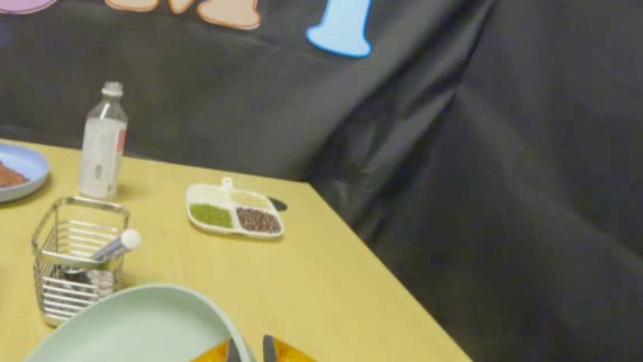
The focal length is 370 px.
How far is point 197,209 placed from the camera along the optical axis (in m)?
0.57

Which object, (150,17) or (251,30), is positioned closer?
(150,17)

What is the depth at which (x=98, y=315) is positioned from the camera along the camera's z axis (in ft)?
0.62

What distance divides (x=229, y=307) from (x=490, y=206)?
78.7cm

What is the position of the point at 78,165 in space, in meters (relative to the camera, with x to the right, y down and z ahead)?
(-0.453, -0.038, 0.585)

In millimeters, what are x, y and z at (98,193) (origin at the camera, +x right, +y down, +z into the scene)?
(-336, 20, 486)

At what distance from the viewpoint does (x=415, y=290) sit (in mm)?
1025

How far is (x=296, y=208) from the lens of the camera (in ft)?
2.44

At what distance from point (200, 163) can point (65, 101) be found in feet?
1.22

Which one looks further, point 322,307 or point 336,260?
point 336,260

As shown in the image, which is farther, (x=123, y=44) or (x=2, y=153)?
(x=123, y=44)

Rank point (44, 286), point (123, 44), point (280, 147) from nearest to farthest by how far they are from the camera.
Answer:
1. point (44, 286)
2. point (123, 44)
3. point (280, 147)

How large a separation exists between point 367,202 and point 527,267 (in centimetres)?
49.8

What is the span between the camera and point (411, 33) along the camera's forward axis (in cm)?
92.0

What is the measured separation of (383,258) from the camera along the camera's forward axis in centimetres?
112.6

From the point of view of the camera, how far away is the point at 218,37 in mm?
756

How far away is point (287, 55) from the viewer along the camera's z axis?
836 mm

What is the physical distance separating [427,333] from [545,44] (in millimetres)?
958

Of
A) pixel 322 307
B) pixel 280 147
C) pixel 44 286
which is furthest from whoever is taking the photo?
pixel 280 147

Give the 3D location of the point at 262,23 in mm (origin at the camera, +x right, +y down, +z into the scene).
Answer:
(-122, -425, 782)

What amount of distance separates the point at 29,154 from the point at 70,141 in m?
0.23

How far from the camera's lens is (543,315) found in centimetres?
73.0

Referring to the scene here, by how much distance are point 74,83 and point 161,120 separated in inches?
9.08
